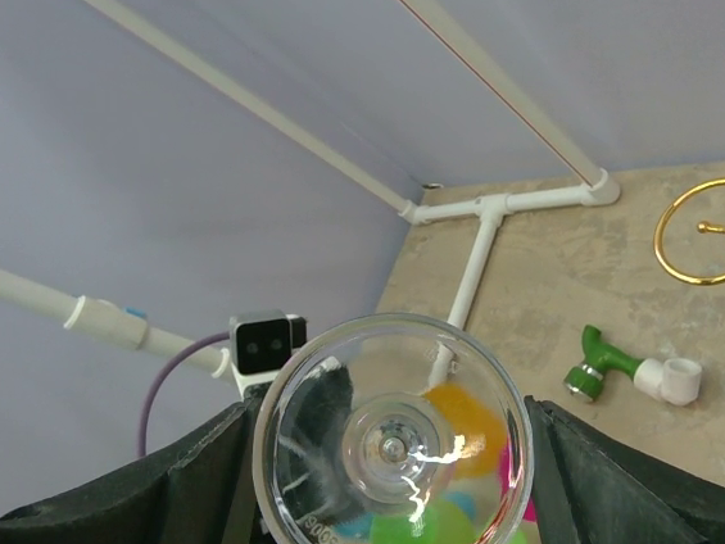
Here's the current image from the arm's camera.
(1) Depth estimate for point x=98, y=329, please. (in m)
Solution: 0.527 m
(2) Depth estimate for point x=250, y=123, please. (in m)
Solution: 0.900 m
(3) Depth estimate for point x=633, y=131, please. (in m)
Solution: 0.664 m
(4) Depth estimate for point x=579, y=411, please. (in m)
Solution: 0.625 m
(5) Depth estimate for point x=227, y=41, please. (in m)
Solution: 0.865 m
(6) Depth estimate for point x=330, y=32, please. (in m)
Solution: 0.769 m
